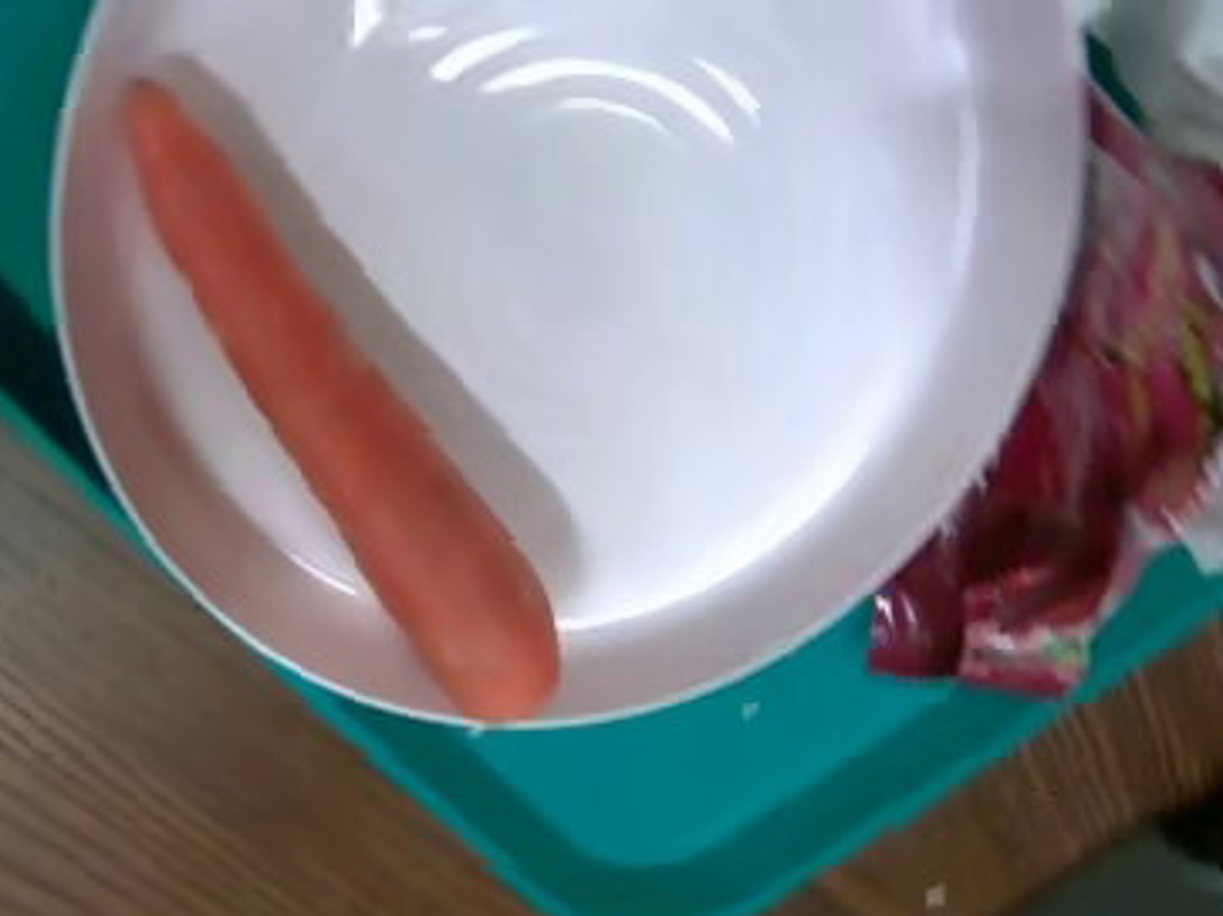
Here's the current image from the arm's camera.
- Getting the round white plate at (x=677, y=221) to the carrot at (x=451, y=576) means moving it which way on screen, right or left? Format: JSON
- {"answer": "left"}
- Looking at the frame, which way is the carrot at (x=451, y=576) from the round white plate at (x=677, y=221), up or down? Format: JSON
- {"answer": "down"}
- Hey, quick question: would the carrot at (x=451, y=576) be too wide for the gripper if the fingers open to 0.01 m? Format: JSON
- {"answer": true}
